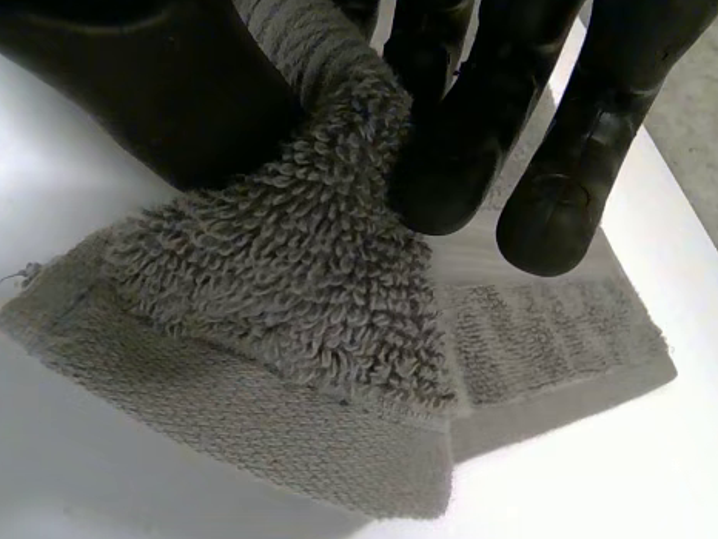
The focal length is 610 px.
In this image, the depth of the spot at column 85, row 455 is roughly 5.6 inches.
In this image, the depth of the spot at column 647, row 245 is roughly 18.3 inches.
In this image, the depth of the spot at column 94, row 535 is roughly 5.4 inches.
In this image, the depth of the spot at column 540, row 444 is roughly 9.9 inches.
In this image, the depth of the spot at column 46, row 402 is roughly 5.6 inches.
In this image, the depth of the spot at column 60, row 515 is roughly 5.3 inches.
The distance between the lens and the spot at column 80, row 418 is 5.7 inches.
